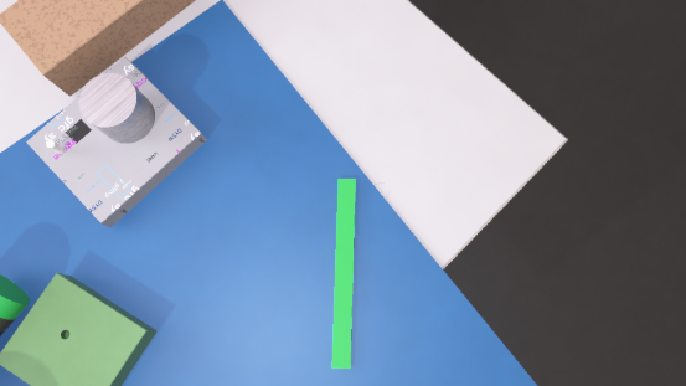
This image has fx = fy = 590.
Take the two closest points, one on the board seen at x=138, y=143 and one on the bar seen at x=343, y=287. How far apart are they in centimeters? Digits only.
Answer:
12.0
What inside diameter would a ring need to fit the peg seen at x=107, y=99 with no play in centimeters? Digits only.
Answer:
4.5
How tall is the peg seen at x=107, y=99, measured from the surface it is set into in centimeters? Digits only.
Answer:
3.8
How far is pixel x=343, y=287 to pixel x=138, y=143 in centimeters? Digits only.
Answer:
20.9
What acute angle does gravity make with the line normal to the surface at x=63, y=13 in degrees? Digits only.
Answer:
0
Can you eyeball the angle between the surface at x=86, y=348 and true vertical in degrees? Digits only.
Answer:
90
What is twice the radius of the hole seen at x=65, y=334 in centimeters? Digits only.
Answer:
0.7
